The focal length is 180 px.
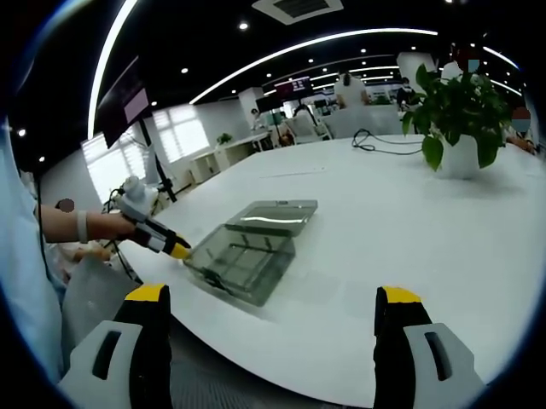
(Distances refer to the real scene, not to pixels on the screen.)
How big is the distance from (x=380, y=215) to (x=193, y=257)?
1.167ft

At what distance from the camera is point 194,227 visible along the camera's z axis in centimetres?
50.2

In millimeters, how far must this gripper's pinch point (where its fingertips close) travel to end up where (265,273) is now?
91

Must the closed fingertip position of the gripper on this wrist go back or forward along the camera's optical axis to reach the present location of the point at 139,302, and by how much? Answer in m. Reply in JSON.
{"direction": "back", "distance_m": 0.061}

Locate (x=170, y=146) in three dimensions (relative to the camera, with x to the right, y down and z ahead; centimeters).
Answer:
(-293.0, -174.5, 431.1)

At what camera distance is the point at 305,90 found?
7.799 feet

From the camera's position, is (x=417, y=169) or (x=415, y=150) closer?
(x=417, y=169)

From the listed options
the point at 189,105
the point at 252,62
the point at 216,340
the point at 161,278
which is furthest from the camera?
the point at 189,105

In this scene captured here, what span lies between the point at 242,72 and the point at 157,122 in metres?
2.826

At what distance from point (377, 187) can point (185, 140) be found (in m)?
5.509

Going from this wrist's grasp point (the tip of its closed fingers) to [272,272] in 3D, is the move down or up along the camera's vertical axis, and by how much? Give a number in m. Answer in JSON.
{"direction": "down", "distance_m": 0.022}

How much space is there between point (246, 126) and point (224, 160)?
296.6 centimetres

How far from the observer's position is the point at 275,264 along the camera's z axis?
23.1 centimetres

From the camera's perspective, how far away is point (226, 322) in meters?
0.202

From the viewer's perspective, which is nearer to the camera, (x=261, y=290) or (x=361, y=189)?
(x=261, y=290)

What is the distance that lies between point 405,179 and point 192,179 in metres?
5.362

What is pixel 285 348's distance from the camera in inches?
5.99

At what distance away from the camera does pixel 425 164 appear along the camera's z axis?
0.413 m

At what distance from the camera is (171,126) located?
4.257 meters

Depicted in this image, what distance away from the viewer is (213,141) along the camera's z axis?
5.363 meters

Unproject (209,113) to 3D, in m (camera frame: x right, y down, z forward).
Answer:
(-2.133, -3.158, 5.156)

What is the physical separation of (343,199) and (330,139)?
5.626 feet

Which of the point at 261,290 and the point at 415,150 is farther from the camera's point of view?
the point at 415,150

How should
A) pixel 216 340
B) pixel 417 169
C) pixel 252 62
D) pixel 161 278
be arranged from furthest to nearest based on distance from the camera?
pixel 252 62 → pixel 417 169 → pixel 161 278 → pixel 216 340

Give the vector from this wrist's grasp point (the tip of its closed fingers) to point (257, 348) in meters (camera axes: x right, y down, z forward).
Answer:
(-0.023, 0.098, 0.035)

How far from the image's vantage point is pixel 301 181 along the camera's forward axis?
1.885 ft

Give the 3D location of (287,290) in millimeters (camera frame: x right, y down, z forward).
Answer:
(19, 112, 229)
